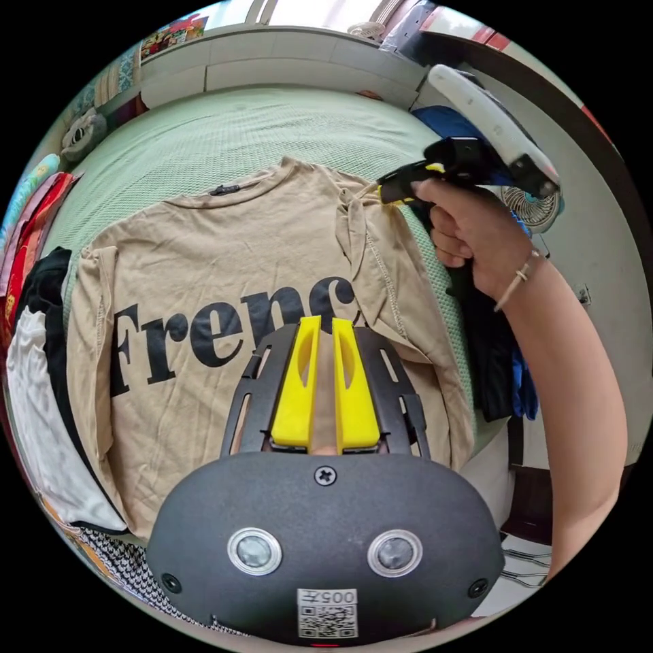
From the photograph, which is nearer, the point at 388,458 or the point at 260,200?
the point at 388,458

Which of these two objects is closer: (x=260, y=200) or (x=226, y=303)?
(x=226, y=303)

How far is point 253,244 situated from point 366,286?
0.16 metres

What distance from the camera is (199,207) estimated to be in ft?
0.67

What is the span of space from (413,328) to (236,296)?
0.744 ft

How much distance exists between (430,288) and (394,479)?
27.1 cm

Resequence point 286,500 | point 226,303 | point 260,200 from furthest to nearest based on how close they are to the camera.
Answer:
1. point 260,200
2. point 226,303
3. point 286,500

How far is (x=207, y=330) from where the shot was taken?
7.54 inches

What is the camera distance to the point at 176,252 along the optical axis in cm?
19.3

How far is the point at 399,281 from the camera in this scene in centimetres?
25.1

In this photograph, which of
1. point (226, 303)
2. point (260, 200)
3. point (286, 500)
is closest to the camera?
point (286, 500)

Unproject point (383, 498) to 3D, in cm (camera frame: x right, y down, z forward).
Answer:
(1.6, 4.8, 4.1)

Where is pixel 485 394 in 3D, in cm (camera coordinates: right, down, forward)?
(24.6, 9.9, 22.9)

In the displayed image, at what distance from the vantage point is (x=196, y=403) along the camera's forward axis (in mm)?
173

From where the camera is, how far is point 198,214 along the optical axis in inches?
8.06

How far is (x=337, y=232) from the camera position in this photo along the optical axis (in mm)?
252

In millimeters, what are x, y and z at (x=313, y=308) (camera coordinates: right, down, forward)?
(-19, -28, 227)

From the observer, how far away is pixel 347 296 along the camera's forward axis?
23.9cm

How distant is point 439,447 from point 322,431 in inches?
6.87

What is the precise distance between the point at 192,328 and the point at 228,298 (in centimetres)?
5.6

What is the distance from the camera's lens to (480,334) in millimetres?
240

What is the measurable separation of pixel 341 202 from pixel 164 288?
289 millimetres
